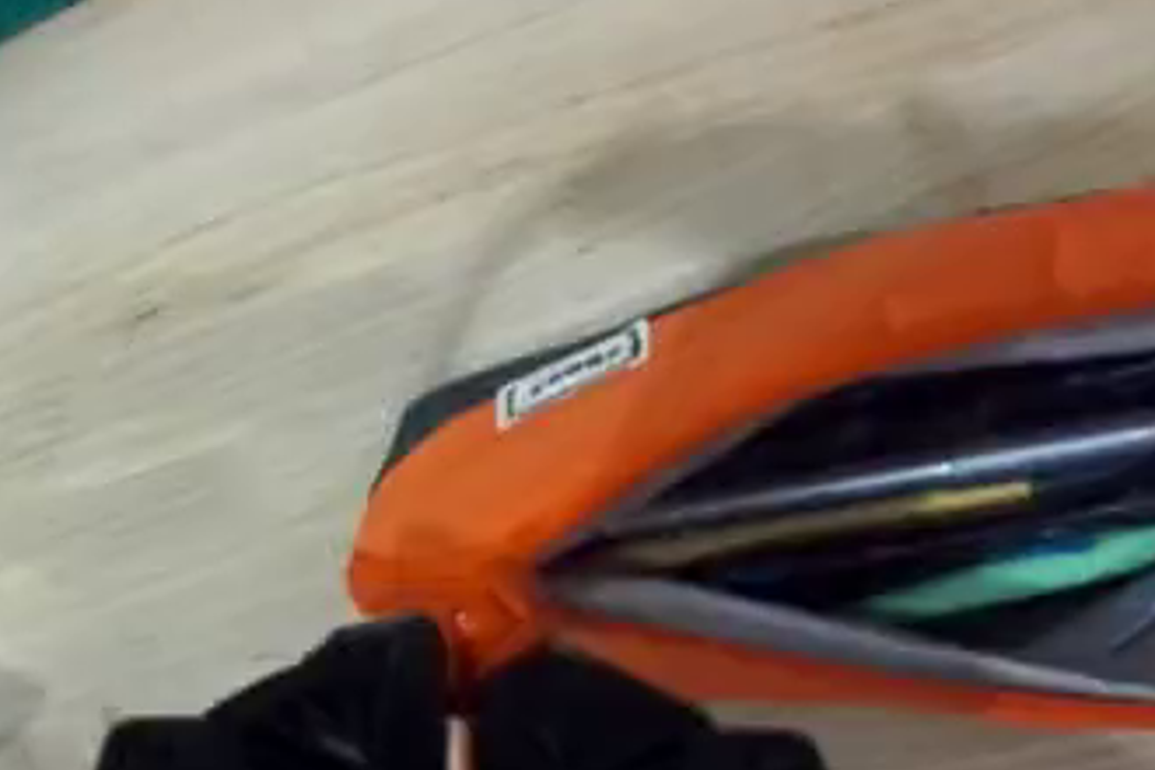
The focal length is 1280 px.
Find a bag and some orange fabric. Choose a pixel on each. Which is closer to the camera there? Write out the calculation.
Bag: at (1009, 470), depth ≈ 26.9 cm
Orange fabric: at (953, 285), depth ≈ 23.1 cm
Compare the depths: 23.1 < 26.9
Closer to the camera: orange fabric
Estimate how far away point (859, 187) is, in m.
0.306
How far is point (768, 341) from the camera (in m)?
0.234
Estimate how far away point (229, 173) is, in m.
0.339
